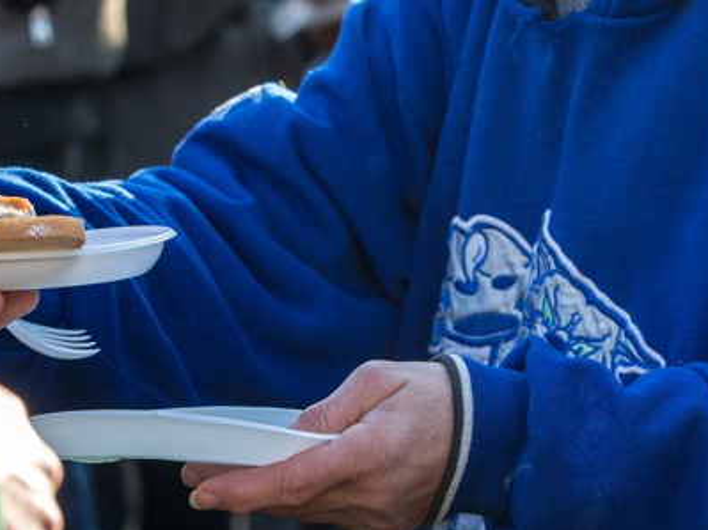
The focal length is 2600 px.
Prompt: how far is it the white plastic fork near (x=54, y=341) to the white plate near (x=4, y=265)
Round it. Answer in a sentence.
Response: The Euclidean distance from the white plastic fork near (x=54, y=341) to the white plate near (x=4, y=265) measures 0.1 metres.

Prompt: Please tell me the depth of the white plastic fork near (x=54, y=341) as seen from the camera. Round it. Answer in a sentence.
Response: From the viewpoint of this photo, the white plastic fork near (x=54, y=341) is 1.6 metres away.

